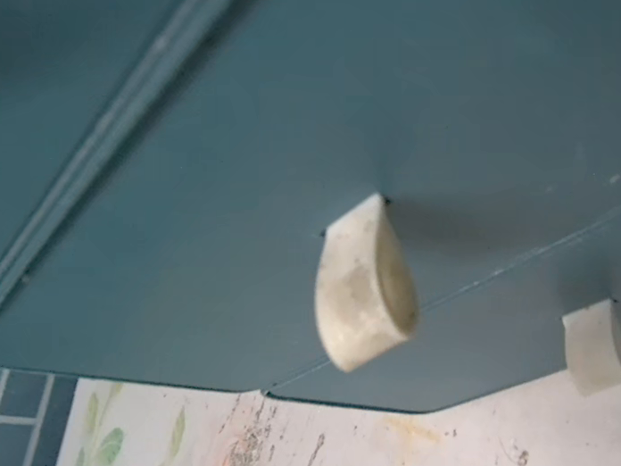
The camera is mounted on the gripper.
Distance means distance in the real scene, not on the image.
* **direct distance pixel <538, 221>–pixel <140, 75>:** 2.6 inches
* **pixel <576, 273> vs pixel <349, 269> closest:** Pixel <349, 269>
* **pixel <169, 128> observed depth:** 3.0 inches
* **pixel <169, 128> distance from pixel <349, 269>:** 1.2 inches
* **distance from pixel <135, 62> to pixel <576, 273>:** 3.7 inches
